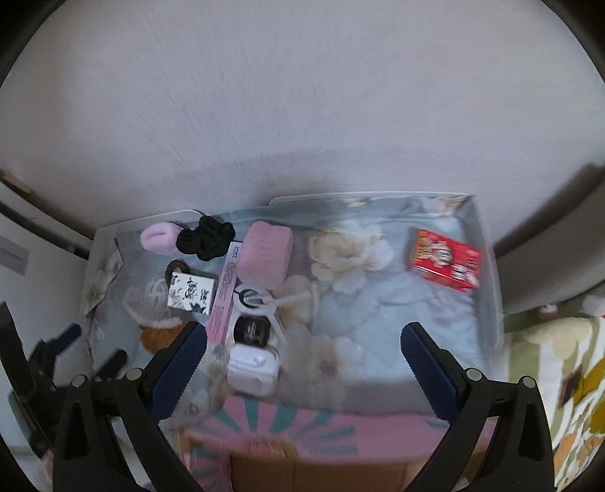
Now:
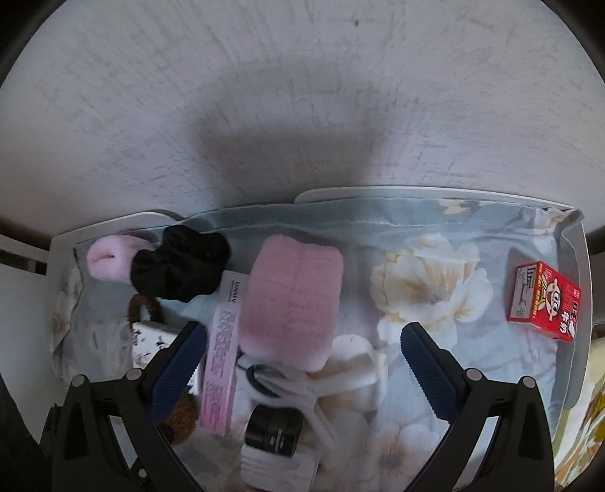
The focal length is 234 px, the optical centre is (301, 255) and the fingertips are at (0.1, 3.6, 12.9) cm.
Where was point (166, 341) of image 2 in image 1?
[193, 280]
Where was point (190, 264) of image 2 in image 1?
[215, 236]
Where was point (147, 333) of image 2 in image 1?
[181, 276]
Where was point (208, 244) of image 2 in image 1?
[222, 228]
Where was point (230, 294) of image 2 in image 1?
[233, 253]
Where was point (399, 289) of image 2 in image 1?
[325, 250]
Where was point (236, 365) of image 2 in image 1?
[234, 291]
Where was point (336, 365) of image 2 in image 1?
[287, 291]
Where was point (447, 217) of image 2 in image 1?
[353, 209]
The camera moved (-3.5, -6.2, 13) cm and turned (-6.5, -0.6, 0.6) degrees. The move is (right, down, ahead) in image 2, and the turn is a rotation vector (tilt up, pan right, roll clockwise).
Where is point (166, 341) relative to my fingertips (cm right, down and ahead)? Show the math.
Same point in image 1: (193, 280)
Lens distortion: too large to triangulate
Depth: about 15.3 cm
Right of the camera: about -10.7 cm
Down from the camera: about 6.8 cm
From the fingertips = (right, down, depth) - fingertips = (-10.7, 6.8, 15.3) - (0.1, 3.6, 12.9) = (-10.8, 3.2, 2.4) cm
Between the fingers? no
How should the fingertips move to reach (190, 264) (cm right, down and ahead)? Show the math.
Same point in image 1: (215, 236)
Lens distortion: small
With the camera's turn undone = (215, 236) rotated by (6.5, 0.6, -0.6) degrees = (216, 210)
Disparity in y = 210 - 264 = -54 px
Pixels from centre = 210 - 255 = -45 px
Depth = (focal length * move down - pixels from centre * move ahead) / disparity = (234 * (-6.2) - (-45) * 13) / (-54) = (-1450.8 - (-585)) / (-54) = -865.8 / (-54) = 16.0 cm
Right of the camera: about -8.3 cm
Down from the camera: about 0.7 cm
From the fingertips = (right, down, depth) - fingertips = (-8.3, 0.7, 16.0) - (0.1, 3.6, 12.9) = (-8.4, -2.9, 3.1) cm
Between the fingers? no
